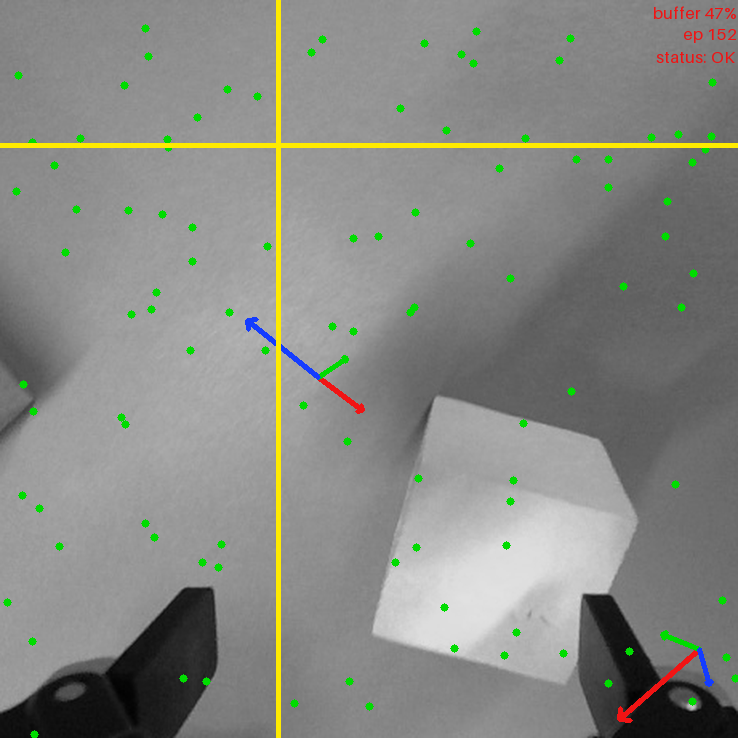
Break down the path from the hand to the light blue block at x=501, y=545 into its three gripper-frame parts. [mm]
right 28 millimeters / up 19 millimeters / forward 8 millimeters
